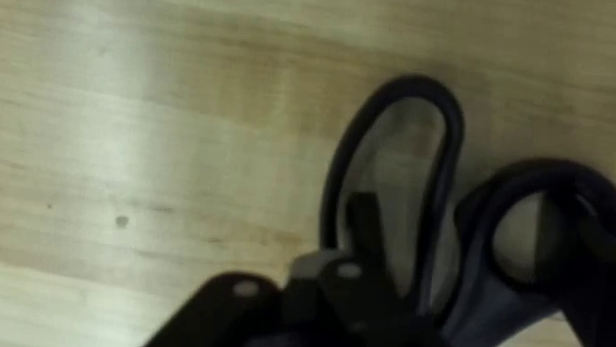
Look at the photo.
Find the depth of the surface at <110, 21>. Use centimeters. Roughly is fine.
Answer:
18
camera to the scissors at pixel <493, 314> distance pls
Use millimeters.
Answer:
167
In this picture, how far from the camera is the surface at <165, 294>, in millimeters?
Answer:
188
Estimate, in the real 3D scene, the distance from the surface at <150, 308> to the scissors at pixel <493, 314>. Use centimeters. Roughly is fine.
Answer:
9
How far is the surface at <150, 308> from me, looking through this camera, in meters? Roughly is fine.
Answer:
0.19
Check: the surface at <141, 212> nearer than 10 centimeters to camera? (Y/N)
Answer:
N
